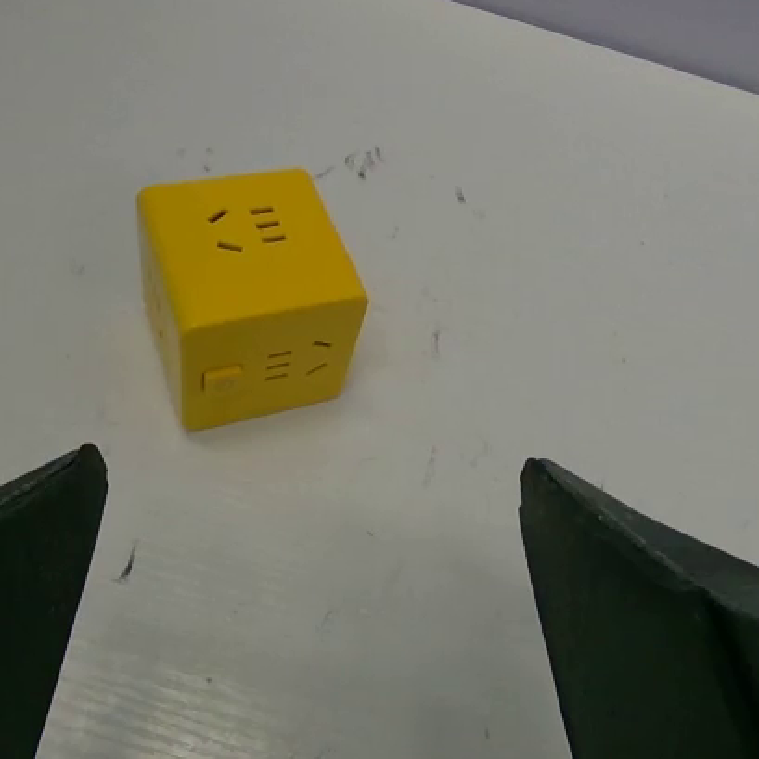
Prompt: Please find the distance between the yellow block and the gripper's fingertips. (in millimeters) Roughly is fine.
Response: Roughly 82mm.

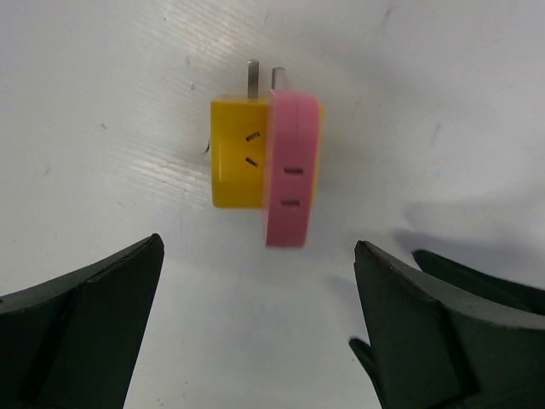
Prompt: Please find the distance between the metal prong at x=252, y=64 and the gripper's fingertips. (in millimeters) Roughly is fine.
Response: Roughly 125mm.

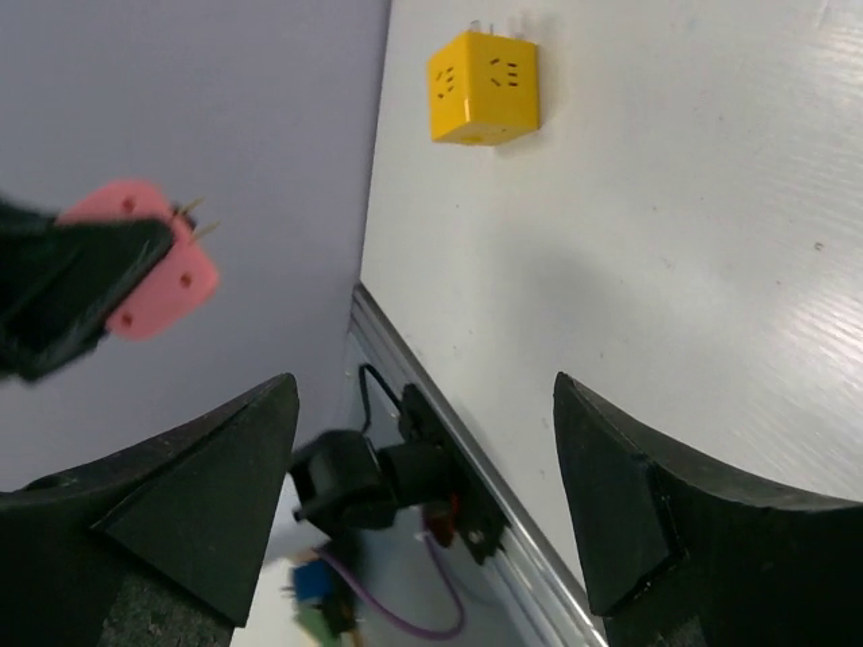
Prompt: Please find the distance between the yellow cube and the gripper's fingertips. (in millimeters) Roughly is fine.
Response: Roughly 263mm.

